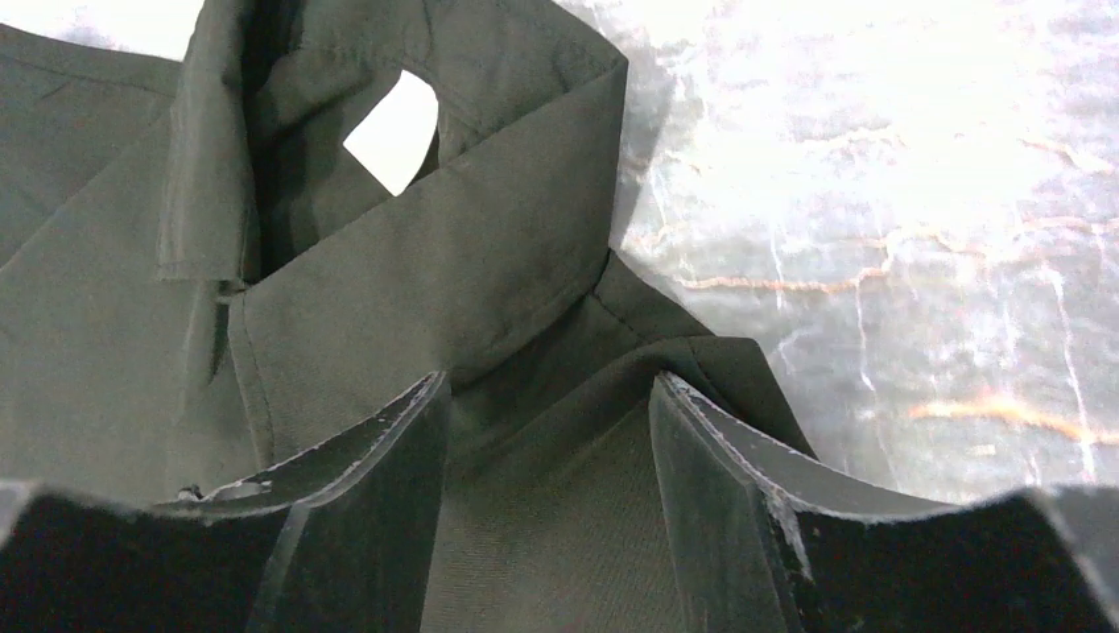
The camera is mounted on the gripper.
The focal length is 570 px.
<question>The white label @ <389, 137> width? No need to be exact.</question>
<answer>roughly 3 cm</answer>
<question>What's the length of the vector from the fabric @ <153, 383> to the white label @ <389, 137>? No need to be exact.</question>
<answer>roughly 14 cm</answer>
<question>Pick the nearer of the fabric @ <153, 383> and the white label @ <389, 137>.</question>
<answer>the white label</answer>
